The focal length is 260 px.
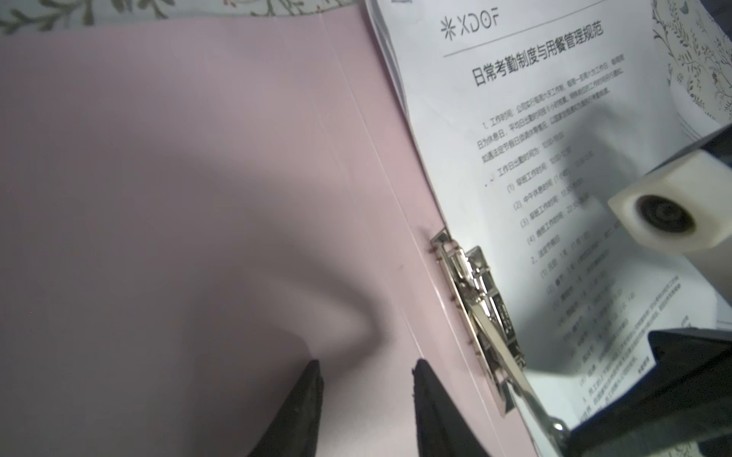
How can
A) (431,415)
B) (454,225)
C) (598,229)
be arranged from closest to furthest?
(431,415) → (454,225) → (598,229)

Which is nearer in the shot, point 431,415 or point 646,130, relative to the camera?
point 431,415

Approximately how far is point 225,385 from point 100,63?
102 mm

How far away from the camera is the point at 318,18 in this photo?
108 millimetres

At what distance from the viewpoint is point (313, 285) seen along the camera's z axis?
3.88 inches

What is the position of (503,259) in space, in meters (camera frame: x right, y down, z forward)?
(0.072, 0.015, 0.135)

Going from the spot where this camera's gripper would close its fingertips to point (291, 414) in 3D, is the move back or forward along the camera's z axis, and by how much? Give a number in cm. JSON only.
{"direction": "back", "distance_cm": 2.5}

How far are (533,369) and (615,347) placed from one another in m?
0.08

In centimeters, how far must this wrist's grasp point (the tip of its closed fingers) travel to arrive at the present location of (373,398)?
1.8

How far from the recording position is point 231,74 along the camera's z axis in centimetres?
9.3

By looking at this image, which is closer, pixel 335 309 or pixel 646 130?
pixel 335 309

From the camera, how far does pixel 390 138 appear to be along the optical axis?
0.12 m

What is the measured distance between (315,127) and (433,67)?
0.07 m

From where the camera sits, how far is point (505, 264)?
135 millimetres

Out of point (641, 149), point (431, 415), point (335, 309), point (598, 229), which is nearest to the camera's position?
point (431, 415)

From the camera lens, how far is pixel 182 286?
8.2 cm

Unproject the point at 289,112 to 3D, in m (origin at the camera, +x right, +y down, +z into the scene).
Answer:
(-0.030, -0.042, 0.100)

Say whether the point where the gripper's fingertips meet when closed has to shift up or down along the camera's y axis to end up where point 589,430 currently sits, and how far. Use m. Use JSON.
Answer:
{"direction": "down", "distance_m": 0.023}

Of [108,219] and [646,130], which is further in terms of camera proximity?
[646,130]

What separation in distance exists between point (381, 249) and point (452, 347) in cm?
5.7

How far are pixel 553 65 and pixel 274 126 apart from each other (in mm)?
187

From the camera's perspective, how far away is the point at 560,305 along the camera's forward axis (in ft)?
0.49

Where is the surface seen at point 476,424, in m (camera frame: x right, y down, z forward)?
(0.053, 0.088, 0.123)

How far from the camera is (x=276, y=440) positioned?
0.06m

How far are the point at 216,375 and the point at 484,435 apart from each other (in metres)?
0.12

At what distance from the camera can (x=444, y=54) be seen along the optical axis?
133mm

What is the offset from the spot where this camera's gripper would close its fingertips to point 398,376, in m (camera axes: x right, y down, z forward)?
(0.014, 0.008, 0.016)
